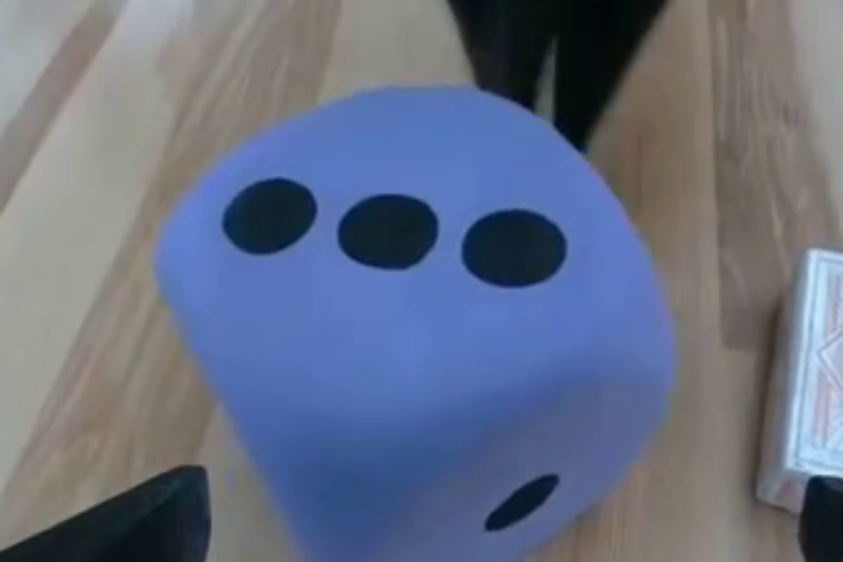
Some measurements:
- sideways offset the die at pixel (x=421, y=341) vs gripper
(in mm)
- 12 millimetres to the left.
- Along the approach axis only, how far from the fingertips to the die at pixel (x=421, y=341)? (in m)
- 0.017 metres.
